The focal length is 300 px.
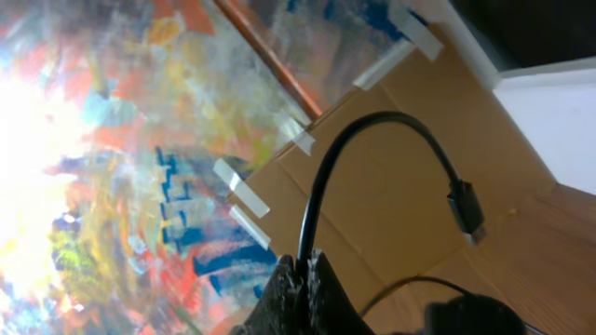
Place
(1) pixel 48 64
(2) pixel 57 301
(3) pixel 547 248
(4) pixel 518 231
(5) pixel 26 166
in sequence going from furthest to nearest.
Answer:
(2) pixel 57 301
(5) pixel 26 166
(1) pixel 48 64
(4) pixel 518 231
(3) pixel 547 248

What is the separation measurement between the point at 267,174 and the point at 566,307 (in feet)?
2.520

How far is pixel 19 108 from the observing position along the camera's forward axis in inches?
37.42

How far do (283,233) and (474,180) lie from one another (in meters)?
0.606

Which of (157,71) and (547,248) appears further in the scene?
(157,71)

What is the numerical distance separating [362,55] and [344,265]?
0.651 m

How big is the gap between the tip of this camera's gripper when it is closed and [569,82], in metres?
0.772

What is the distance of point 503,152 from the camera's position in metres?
0.879

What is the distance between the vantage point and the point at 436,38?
0.830 metres

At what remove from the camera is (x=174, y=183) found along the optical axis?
98.3 centimetres

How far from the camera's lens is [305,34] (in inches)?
34.06

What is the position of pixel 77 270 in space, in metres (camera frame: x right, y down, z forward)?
(-0.774, 0.371, 1.065)

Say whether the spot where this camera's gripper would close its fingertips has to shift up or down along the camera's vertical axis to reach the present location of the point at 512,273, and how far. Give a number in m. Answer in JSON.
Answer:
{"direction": "down", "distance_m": 0.234}

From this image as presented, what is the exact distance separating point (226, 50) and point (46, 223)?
33.93 inches

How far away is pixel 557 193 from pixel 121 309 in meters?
1.471

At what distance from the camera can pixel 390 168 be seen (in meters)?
0.907

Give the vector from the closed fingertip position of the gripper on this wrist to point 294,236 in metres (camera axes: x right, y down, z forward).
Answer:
(-0.001, 0.193, 0.883)

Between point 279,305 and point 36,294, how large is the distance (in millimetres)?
1462

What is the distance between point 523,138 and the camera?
0.869 metres

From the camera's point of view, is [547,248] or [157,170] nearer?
[547,248]

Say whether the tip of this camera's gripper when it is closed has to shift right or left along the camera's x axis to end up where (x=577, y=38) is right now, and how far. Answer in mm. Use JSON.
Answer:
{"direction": "right", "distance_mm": 541}

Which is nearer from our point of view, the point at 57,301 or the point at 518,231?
the point at 518,231

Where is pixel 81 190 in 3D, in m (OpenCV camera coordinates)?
(-0.715, 0.081, 1.002)

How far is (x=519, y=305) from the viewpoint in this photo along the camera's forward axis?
67.7 cm

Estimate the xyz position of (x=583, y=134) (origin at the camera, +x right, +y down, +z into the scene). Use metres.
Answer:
(0.636, -0.070, 0.661)

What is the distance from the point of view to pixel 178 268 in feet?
3.417

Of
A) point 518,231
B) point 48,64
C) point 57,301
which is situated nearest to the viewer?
point 518,231
